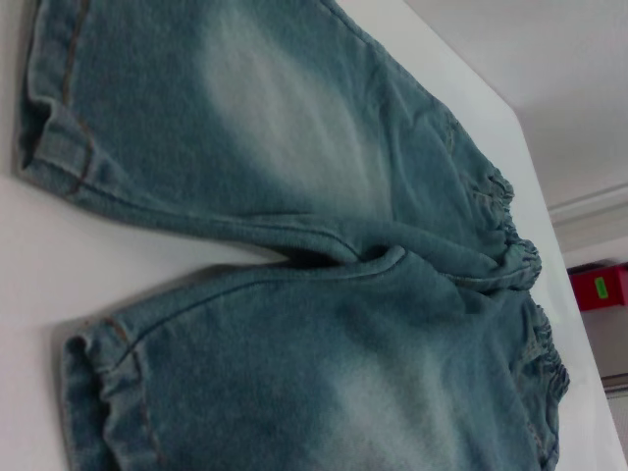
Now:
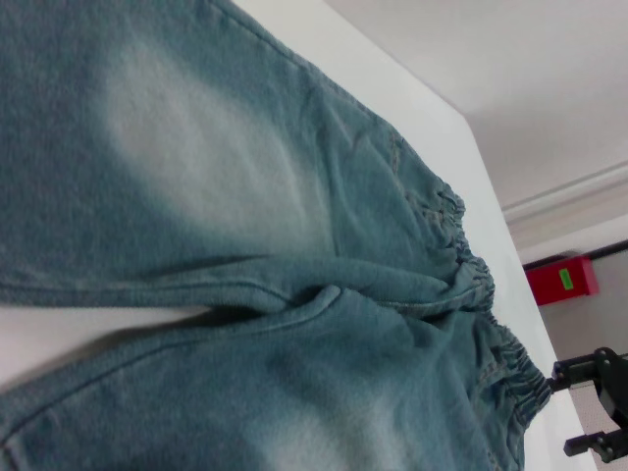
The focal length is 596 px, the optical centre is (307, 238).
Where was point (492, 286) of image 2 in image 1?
[539, 267]
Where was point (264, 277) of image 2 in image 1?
[341, 230]
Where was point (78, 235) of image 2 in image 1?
[184, 175]
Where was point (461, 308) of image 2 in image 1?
[509, 287]
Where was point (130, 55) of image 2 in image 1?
[225, 18]
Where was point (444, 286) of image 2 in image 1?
[495, 264]
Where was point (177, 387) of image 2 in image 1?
[264, 317]
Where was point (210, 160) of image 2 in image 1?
[289, 122]
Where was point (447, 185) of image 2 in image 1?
[498, 171]
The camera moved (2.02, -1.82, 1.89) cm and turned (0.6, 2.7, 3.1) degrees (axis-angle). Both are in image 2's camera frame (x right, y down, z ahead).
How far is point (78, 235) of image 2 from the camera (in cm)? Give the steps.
In image 1: (184, 175)
Lens distortion: small
Without the rotation = (184, 175) rotated by (-0.6, -2.7, -3.1) degrees = (151, 188)
Parallax in x = 151 - 78 = 73 px
Pixels from centre = 151 - 307 = -156 px
Depth = (focal length * move right - pixels from centre * move ahead) / parallax = (596 * 2.02 - (-156) * 1.89) / 73 = (1203.92 - (-294.84)) / 73 = 1498.76 / 73 = 20.5 cm
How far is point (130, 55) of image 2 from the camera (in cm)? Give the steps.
In image 1: (225, 18)
Lens distortion: small
Without the rotation = (225, 18) rotated by (-0.6, -2.7, -3.1) degrees = (185, 29)
Parallax in x = 185 - 130 = 55 px
Pixels from centre = 185 - 307 = -122 px
Depth = (focal length * move right - pixels from centre * move ahead) / parallax = (596 * 2.02 - (-122) * 1.89) / 55 = (1203.92 - (-230.58)) / 55 = 1434.5 / 55 = 26.1 cm
